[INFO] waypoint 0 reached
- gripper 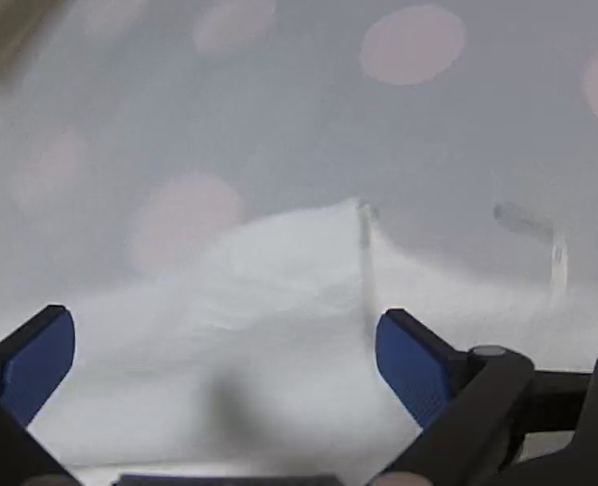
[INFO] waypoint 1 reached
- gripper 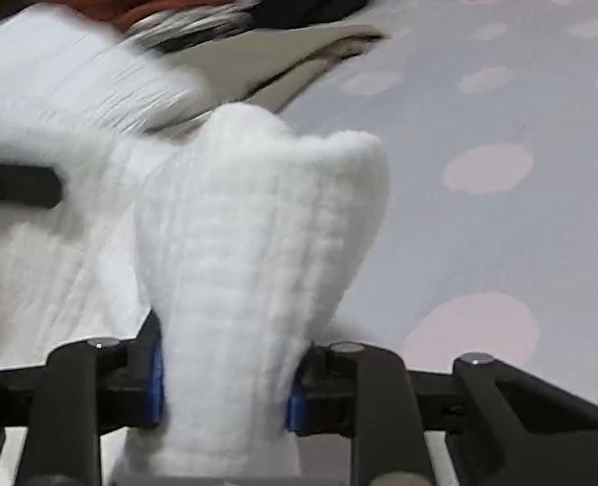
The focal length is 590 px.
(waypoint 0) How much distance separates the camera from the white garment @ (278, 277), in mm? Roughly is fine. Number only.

304

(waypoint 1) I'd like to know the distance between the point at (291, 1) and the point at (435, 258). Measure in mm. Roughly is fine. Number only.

806

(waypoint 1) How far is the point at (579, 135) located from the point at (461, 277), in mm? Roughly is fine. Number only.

163

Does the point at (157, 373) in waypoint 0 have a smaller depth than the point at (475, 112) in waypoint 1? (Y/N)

Y

